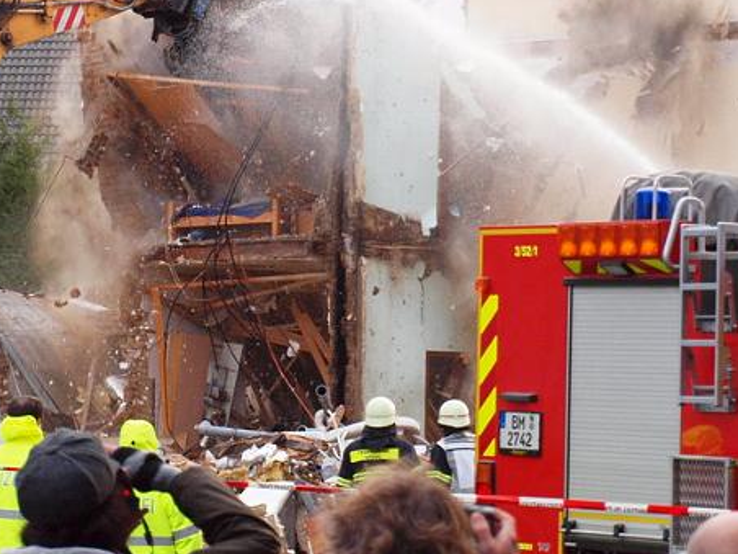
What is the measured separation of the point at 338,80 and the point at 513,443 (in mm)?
8821

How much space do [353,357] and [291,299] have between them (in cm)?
94

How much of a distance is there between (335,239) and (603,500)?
8820 millimetres

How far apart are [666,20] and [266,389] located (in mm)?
6114

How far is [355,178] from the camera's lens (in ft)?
61.0

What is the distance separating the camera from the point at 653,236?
381 inches

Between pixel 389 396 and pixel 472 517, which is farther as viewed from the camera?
pixel 389 396

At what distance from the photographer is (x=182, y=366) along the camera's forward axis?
19.8 metres

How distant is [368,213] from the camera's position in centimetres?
1868

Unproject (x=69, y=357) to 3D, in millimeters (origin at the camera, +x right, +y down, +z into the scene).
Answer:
(-3044, 812, 20348)

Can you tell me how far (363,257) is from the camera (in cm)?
1859

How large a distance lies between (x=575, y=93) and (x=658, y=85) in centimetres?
92

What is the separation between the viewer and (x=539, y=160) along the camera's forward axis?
766 inches

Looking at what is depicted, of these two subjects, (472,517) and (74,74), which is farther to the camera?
(74,74)

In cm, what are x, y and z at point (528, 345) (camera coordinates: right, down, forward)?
(83, 36, 1042)

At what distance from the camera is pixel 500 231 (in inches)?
418

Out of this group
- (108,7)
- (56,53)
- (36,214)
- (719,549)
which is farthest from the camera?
(56,53)

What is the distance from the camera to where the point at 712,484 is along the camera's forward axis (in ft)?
30.9

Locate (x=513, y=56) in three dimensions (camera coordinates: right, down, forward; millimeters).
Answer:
(1697, -2587, 23405)

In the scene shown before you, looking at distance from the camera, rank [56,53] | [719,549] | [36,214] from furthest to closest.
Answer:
[56,53]
[36,214]
[719,549]

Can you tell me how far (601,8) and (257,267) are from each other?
5568 mm

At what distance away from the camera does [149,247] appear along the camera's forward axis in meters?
19.7
